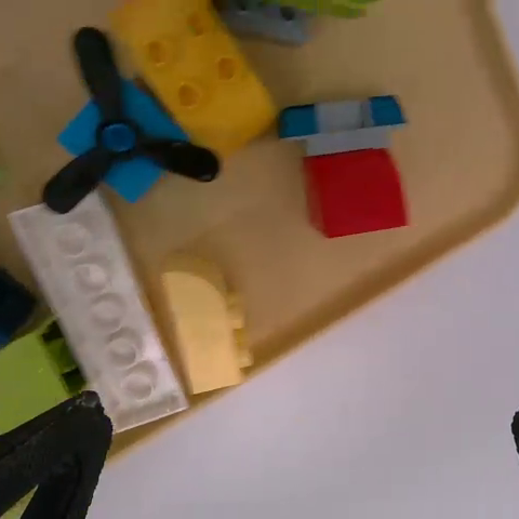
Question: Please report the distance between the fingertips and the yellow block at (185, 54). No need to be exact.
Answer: 12 cm.

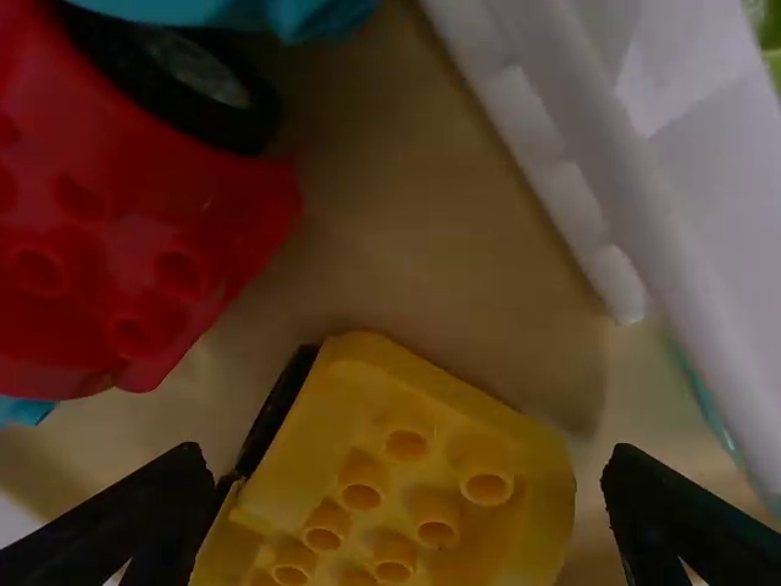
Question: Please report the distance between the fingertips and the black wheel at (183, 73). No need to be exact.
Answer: 8 cm.

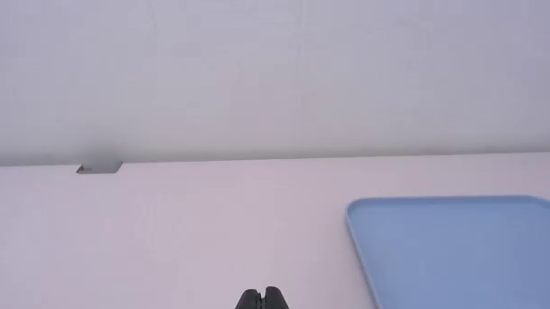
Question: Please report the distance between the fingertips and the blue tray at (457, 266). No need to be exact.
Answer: 35 cm.

